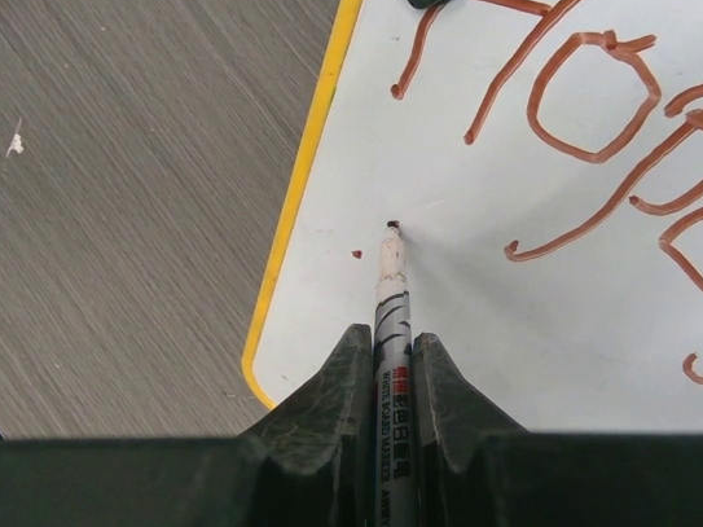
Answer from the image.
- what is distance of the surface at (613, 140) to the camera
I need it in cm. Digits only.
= 13.4
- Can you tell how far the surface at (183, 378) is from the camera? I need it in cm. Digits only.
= 31.9
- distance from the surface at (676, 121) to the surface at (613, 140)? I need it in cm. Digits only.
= 1.5
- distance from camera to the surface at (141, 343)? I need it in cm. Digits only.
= 32.3
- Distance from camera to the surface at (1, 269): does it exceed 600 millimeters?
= No
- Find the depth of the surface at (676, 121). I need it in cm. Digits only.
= 12.4
